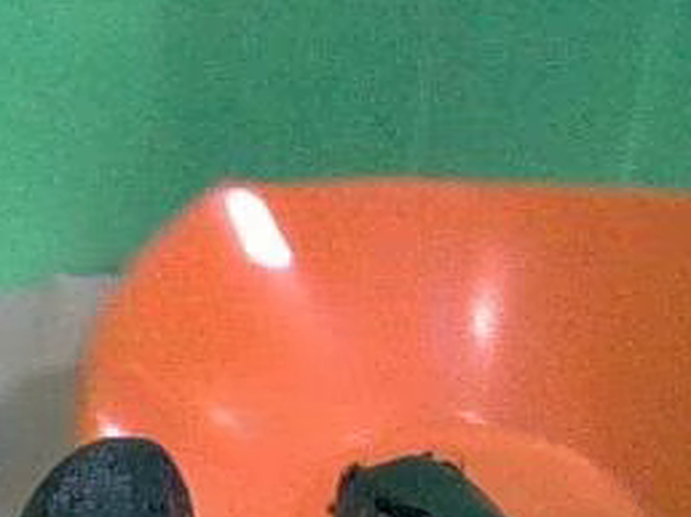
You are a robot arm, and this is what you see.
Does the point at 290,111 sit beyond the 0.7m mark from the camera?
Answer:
nope
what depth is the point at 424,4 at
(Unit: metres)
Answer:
about 0.372m
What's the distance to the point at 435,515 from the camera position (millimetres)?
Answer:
about 80mm
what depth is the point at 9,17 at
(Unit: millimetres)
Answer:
about 334mm
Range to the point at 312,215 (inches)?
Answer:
about 12.2in
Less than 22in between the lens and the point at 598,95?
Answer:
yep
